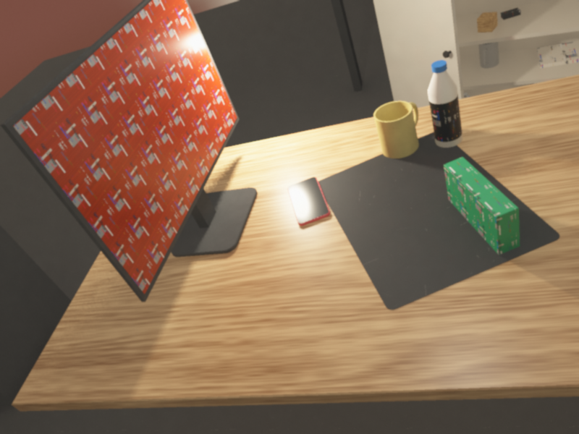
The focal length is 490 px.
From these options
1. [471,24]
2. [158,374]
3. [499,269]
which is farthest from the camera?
[471,24]

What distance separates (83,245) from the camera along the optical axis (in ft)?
8.441

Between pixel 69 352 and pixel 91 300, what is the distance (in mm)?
136

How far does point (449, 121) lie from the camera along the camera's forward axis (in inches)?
41.13

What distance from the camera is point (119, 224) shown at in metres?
0.838

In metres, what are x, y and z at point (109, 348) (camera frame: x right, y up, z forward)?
(-0.355, -0.259, 0.957)

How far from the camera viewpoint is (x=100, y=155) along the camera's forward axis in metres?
0.812

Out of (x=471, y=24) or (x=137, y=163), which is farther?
(x=471, y=24)

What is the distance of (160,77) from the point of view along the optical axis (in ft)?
3.257

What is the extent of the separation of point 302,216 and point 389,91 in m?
1.924

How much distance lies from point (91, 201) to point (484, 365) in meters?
0.648

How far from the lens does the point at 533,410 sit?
1.271m

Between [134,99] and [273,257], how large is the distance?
1.343ft

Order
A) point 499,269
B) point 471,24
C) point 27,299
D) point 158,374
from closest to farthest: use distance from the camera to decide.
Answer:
point 499,269 < point 158,374 < point 27,299 < point 471,24

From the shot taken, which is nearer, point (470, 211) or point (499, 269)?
point (499, 269)

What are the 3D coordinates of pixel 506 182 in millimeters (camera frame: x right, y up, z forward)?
(424, 67, 950)

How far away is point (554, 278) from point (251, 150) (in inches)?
33.31

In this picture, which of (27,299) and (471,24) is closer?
(27,299)

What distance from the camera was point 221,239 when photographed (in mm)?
1088

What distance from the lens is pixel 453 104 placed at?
1.023 metres

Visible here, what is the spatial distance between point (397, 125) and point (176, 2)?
561 millimetres

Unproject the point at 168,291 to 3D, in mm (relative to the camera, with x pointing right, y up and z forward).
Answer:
(-255, -158, 1026)

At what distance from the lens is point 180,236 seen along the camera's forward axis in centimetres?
114.6
